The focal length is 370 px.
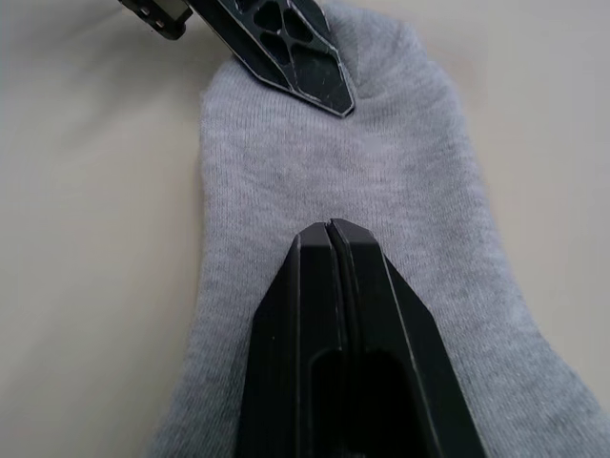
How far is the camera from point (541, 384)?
7.3cm

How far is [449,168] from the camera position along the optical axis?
109 mm

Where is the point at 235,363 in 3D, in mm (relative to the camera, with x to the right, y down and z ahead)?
(-14, 27, 74)

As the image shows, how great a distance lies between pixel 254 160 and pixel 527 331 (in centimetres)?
8.3

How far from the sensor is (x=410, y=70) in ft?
0.436

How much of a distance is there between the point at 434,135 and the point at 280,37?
61mm

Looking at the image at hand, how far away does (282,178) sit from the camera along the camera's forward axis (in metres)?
0.111

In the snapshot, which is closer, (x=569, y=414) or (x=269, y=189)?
(x=569, y=414)

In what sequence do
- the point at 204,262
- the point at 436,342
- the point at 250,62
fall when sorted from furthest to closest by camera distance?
the point at 250,62, the point at 204,262, the point at 436,342

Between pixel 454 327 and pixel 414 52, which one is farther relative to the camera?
pixel 414 52

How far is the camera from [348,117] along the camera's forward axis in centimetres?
12.8

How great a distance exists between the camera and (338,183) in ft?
0.370

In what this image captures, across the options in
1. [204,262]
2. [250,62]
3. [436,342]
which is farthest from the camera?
[250,62]

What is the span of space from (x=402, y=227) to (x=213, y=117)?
66 millimetres

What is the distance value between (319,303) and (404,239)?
47 millimetres

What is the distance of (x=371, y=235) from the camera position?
7.7cm

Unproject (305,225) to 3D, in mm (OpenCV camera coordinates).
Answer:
(0, 0, 102)

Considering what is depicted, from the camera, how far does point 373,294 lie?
6.4 centimetres

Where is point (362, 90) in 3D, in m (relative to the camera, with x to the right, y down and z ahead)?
(0.020, -0.049, 0.133)

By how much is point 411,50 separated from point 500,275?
91 millimetres

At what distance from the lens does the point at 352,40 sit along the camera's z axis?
135 millimetres

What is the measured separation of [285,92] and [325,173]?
35 millimetres

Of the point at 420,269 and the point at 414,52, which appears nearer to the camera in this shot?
the point at 420,269
